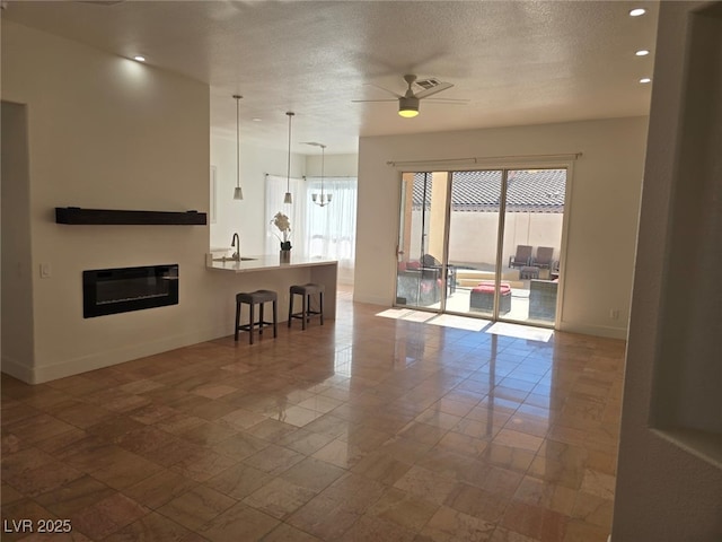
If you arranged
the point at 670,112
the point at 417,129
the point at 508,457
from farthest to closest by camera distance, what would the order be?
1. the point at 417,129
2. the point at 508,457
3. the point at 670,112

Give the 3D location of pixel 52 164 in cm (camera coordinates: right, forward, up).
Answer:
(-254, 404, 88)

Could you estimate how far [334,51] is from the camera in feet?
13.3

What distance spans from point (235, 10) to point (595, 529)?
3751mm

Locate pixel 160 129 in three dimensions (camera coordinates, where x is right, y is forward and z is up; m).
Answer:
(-1.98, 4.84, 1.40)

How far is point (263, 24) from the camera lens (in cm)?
356

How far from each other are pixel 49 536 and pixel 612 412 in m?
3.78

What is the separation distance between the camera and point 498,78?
463 centimetres

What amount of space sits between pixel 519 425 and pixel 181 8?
149 inches

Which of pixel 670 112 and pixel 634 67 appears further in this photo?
pixel 634 67

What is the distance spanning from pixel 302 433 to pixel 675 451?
2191 millimetres

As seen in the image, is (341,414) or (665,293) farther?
(341,414)

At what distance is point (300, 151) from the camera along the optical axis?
10.5m

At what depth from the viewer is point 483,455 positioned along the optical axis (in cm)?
309

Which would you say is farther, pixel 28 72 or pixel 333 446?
pixel 28 72

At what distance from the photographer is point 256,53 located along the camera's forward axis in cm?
420

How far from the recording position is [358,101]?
5590 mm

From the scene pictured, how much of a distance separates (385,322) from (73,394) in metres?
4.08

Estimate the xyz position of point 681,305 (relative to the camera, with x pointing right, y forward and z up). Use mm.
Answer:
(1247, 1904, -134)

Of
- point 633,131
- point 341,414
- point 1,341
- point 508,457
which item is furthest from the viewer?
point 633,131

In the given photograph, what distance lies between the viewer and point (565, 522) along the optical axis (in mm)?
2426

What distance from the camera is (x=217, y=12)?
11.1 ft

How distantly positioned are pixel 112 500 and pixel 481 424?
2396 mm
